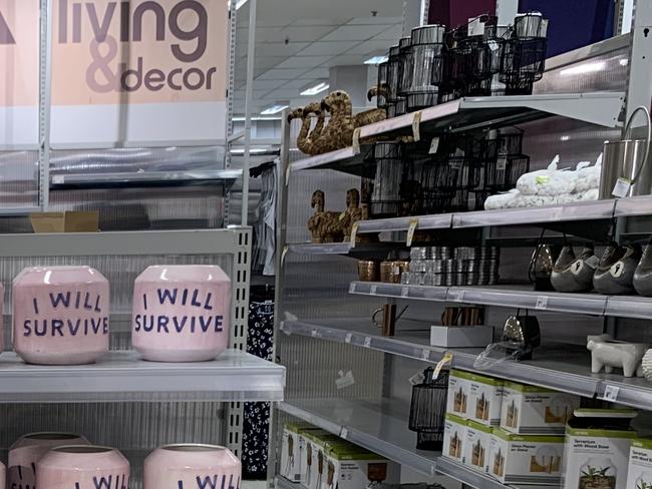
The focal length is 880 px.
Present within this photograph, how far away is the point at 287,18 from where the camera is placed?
8.75m

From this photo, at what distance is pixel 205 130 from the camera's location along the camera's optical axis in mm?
3451

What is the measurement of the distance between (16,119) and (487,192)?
2.14 meters

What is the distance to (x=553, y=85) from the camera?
333cm

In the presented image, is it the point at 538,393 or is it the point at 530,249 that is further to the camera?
the point at 530,249

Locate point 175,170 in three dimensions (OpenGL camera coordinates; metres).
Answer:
(-0.69, 0.33, -3.98)

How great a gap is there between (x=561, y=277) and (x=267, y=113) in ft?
42.8

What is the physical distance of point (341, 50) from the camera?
33.6ft

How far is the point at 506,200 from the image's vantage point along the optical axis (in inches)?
103

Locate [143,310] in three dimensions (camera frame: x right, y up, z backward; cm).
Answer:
(-25, -9, -118)

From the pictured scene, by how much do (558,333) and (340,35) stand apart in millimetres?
6849

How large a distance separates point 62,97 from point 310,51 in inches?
269

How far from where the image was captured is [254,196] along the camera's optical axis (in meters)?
7.27

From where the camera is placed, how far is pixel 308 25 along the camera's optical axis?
905cm

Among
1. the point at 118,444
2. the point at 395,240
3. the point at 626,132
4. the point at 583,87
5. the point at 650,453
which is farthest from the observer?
the point at 395,240

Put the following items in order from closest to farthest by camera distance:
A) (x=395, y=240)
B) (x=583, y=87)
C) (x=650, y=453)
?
(x=650, y=453)
(x=583, y=87)
(x=395, y=240)

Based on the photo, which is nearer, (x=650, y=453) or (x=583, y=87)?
(x=650, y=453)

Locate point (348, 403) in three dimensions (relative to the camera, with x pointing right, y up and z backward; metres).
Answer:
(0.11, -0.80, -4.41)

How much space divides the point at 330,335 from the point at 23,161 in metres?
1.69

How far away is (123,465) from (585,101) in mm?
1955

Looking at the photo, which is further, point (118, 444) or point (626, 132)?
point (626, 132)

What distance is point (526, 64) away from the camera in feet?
9.12

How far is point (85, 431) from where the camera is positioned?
1.61m
